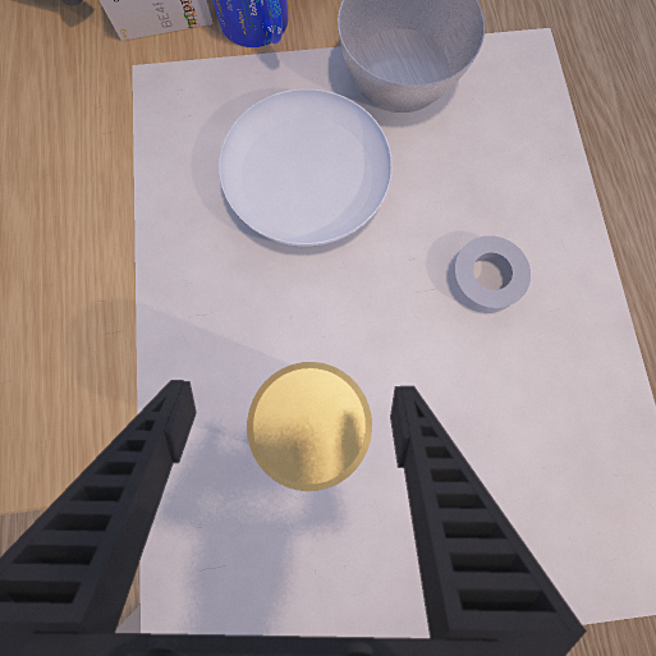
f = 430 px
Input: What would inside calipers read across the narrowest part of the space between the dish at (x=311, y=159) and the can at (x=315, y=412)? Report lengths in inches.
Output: 4.1
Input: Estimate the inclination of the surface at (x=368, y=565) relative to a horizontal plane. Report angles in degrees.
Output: 0
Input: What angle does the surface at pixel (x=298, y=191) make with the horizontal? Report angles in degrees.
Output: 0
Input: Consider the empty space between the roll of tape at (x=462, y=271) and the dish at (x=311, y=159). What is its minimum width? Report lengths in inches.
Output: 3.0
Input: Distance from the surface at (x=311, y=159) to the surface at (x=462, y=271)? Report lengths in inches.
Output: 6.5
